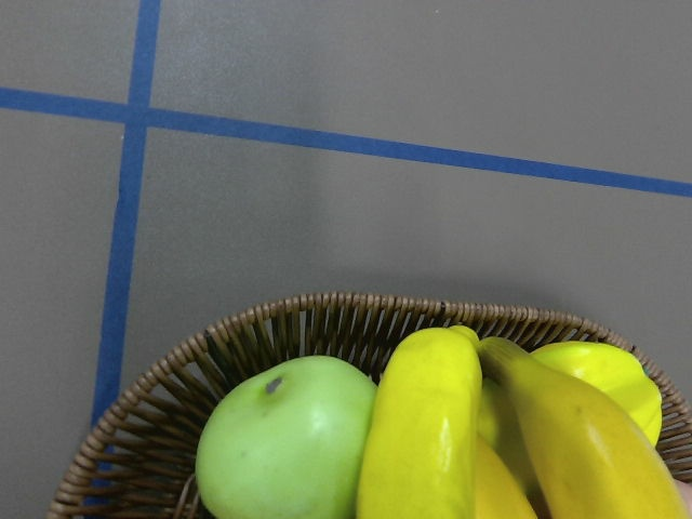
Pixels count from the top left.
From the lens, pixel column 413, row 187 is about 28.1 cm away.
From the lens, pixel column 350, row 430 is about 17.1 cm away.
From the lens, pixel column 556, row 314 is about 23.4 cm away.
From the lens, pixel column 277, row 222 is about 25.5 cm away.
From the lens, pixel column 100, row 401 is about 21.8 cm away.
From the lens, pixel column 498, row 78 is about 31.0 cm away.
